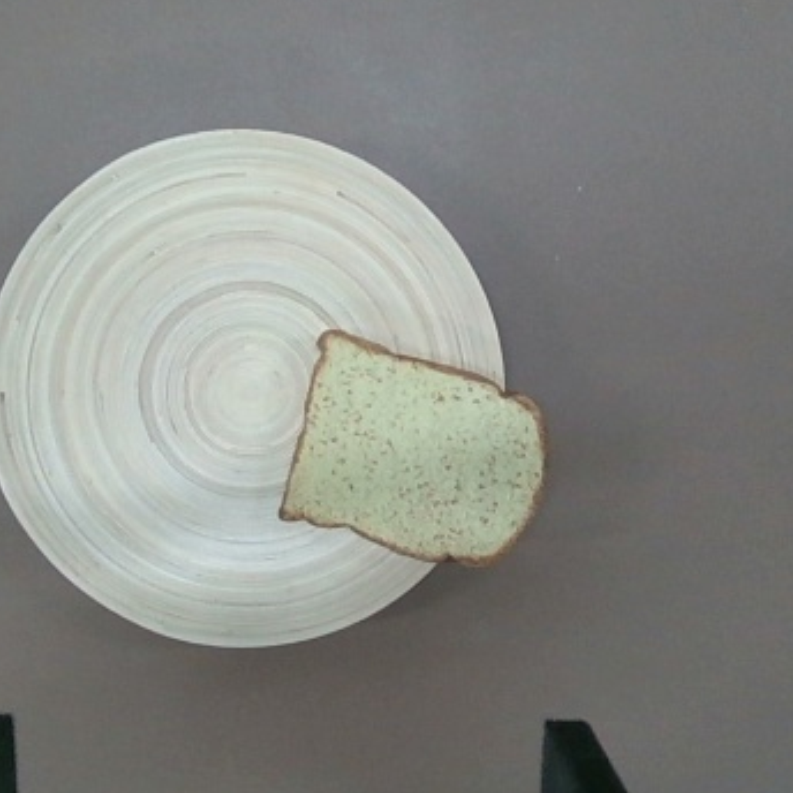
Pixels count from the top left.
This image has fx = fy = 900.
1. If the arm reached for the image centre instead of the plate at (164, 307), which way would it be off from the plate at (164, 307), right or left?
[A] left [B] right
B
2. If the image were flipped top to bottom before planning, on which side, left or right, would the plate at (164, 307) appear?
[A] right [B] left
B
